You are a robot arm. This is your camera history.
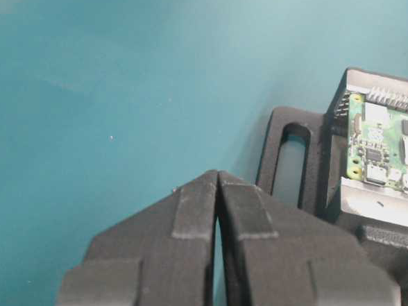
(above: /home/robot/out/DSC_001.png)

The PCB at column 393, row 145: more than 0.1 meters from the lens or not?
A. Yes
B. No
A. Yes
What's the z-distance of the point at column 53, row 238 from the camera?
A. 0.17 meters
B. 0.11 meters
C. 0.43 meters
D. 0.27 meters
B. 0.11 meters
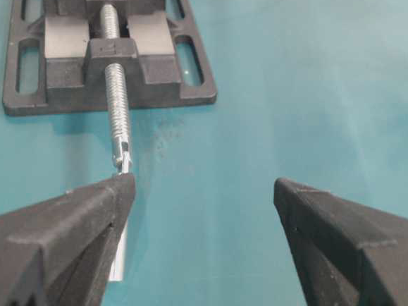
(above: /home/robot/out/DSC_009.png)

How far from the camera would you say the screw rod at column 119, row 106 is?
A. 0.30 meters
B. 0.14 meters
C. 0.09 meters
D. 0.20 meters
A. 0.30 meters
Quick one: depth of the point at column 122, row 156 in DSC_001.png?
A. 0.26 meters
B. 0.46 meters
A. 0.26 meters
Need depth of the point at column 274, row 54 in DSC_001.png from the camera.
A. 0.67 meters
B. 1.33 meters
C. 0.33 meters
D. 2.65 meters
C. 0.33 meters
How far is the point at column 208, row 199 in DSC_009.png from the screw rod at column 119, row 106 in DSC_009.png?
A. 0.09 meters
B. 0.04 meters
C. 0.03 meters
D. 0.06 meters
A. 0.09 meters
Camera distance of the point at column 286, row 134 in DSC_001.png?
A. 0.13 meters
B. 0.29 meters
B. 0.29 meters
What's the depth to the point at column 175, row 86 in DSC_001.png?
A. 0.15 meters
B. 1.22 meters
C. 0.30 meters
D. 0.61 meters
C. 0.30 meters
